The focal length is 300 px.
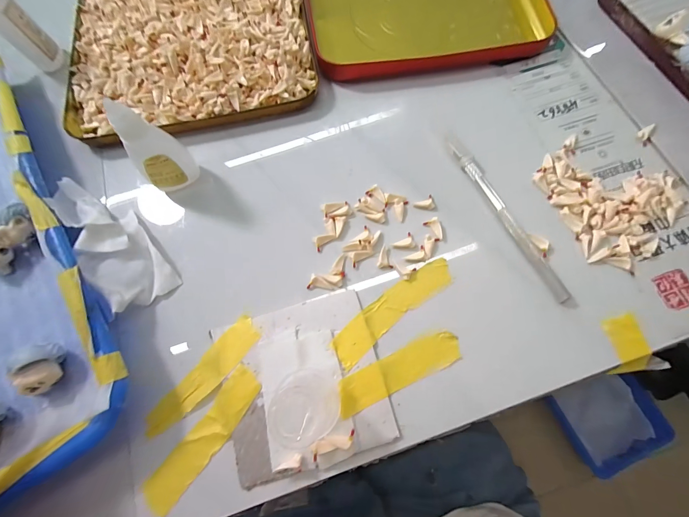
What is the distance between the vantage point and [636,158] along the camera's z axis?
0.22m

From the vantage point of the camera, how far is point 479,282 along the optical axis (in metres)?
0.19

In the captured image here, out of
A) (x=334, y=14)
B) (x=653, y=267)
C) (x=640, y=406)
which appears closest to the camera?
(x=653, y=267)

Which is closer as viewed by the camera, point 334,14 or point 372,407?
point 372,407

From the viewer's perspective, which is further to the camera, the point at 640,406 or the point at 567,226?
the point at 640,406

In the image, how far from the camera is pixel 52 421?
0.565 ft

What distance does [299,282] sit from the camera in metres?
0.20

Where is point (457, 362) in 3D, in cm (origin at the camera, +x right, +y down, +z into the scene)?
(6.9, 6.3, 18.1)

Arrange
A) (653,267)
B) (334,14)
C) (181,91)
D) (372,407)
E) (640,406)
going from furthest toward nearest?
(640,406)
(334,14)
(181,91)
(653,267)
(372,407)

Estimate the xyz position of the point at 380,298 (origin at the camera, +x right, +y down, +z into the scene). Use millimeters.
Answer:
(23, 26, 194)

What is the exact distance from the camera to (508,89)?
9.59 inches

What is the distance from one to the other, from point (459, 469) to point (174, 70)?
448mm

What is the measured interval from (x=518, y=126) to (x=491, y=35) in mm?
99

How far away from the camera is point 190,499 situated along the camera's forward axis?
164 millimetres

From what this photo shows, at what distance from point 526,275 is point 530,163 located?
0.288 feet

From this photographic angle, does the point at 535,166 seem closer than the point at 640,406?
Yes

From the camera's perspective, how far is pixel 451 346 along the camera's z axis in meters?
0.18

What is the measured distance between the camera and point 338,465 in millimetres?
166

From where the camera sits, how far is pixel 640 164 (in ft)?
0.71

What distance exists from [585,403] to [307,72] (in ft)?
3.44

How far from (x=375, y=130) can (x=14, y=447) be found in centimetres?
30.6

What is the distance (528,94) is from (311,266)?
225 mm

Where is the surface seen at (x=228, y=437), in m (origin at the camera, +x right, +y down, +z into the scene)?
(-0.067, 0.103, 0.172)
